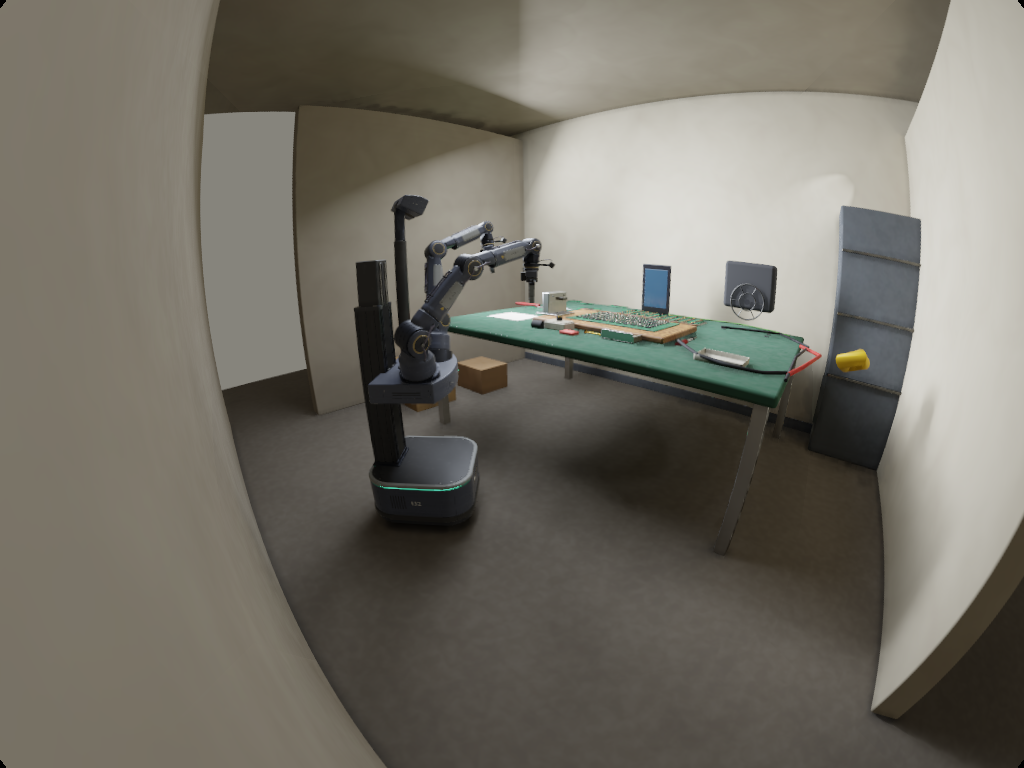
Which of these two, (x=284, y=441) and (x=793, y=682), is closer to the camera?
(x=793, y=682)

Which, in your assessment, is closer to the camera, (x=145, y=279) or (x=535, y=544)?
(x=145, y=279)

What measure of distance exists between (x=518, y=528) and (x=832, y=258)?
2.70m

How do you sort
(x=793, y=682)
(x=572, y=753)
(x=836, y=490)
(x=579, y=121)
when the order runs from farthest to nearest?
(x=579, y=121) → (x=836, y=490) → (x=793, y=682) → (x=572, y=753)

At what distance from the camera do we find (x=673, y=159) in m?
2.57

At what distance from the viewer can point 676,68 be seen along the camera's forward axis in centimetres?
184.6

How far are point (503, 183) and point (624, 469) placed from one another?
3.06 meters

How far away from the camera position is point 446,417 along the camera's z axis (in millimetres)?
2685

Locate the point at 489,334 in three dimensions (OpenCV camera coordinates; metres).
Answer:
(-0.121, -0.266, 2.046)

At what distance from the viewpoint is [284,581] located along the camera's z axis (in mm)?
1212

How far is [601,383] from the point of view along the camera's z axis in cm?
350.6

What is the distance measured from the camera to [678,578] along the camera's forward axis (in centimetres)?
126.1

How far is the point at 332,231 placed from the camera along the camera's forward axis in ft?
8.40

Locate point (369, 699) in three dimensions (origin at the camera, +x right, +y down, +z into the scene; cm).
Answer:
(-42.0, 92.9, 80.1)

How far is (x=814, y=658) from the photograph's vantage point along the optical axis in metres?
0.76

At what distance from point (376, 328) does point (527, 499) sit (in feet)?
3.53

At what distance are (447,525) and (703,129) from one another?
327.2 centimetres

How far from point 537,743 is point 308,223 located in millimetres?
3176

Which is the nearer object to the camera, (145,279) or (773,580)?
(145,279)

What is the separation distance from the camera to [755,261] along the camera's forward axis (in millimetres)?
2358

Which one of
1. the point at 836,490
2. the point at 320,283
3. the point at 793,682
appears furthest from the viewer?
the point at 320,283

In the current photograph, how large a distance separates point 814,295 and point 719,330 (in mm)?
901

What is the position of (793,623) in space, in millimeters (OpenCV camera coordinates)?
(1017, 866, 924)
